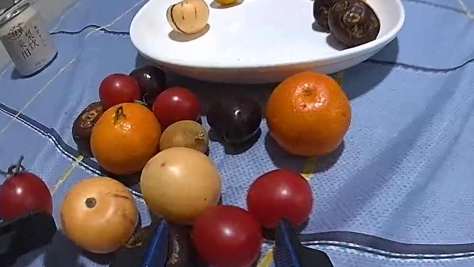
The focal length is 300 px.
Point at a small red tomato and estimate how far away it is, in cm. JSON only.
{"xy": [278, 195], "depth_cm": 13.1}
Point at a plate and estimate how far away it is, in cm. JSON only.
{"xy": [264, 38], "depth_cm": 24.9}
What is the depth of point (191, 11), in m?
0.25
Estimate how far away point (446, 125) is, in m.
0.15
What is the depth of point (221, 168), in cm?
17.5
